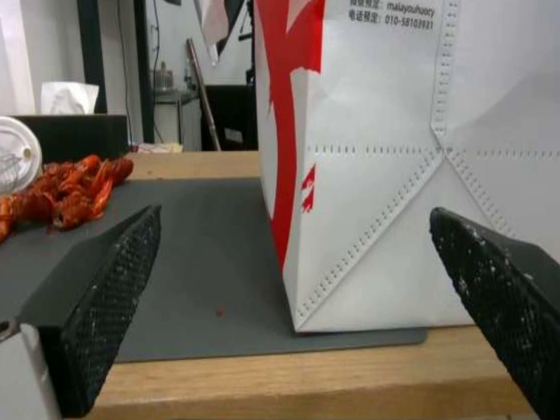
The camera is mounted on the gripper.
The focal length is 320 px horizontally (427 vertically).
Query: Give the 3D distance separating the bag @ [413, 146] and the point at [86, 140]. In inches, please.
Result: 27.8 inches
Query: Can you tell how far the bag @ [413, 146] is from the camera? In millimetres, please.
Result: 201 millimetres
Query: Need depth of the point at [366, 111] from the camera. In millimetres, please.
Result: 192 millimetres
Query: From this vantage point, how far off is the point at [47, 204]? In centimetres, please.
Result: 38.0 centimetres
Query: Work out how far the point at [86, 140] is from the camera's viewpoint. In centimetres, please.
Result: 68.7 centimetres
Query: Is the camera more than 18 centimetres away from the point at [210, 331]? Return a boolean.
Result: true
